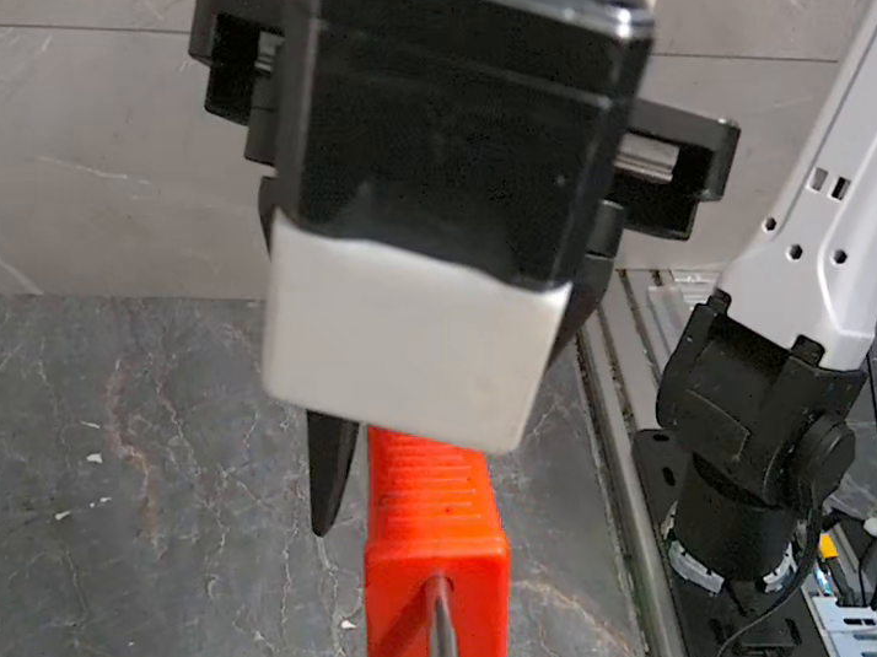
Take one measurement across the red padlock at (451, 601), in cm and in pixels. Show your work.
True size ≈ 2.0 cm
Edge pixels: (365, 601), (509, 601)
Size in the image = 509 - 365 = 144 px
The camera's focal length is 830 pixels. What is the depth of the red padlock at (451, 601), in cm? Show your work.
Distance from the camera = focal length × true size / size in the image = 830 × 2.0 / 144 = 11.5 cm
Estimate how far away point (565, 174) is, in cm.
7.9
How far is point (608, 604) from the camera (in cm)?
45.1
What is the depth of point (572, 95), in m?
0.08
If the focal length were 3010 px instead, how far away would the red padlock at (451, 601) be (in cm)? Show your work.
Distance from the camera = focal length × true size / size in the image = 3010 × 2.0 / 144 = 41.8 cm
